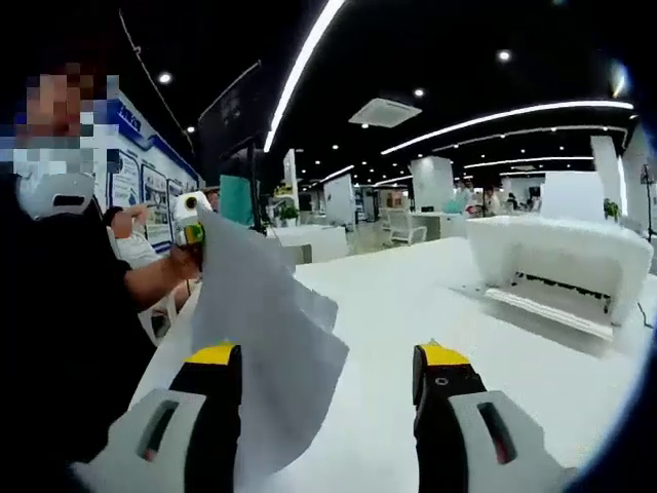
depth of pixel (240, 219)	37.9 inches
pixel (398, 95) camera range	98.5 inches
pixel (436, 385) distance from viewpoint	2.5 inches
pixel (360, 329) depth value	12.1 inches
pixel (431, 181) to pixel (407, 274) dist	219.8 inches
